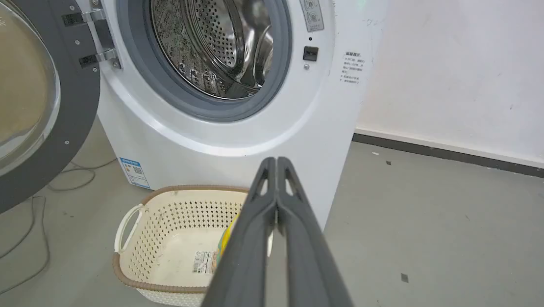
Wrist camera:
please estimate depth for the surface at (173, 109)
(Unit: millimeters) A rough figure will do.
544 millimetres

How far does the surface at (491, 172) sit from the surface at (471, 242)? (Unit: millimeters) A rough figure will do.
414 millimetres

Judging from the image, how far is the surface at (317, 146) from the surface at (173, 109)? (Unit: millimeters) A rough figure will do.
331 millimetres

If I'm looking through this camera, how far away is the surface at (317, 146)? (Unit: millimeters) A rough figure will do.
473 millimetres

